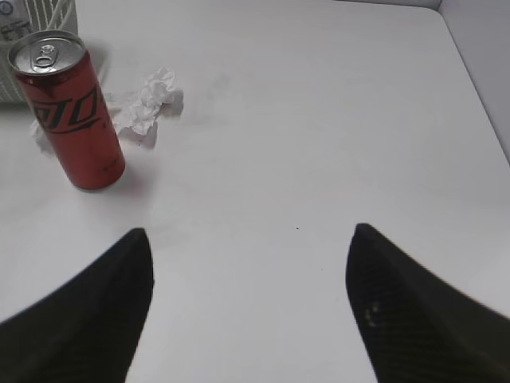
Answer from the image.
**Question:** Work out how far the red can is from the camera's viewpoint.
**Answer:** About 0.302 m

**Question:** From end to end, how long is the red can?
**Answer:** About 0.145 m

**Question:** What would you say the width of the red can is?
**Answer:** About 0.055 m

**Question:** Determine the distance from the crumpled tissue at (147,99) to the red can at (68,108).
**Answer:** About 0.149 m

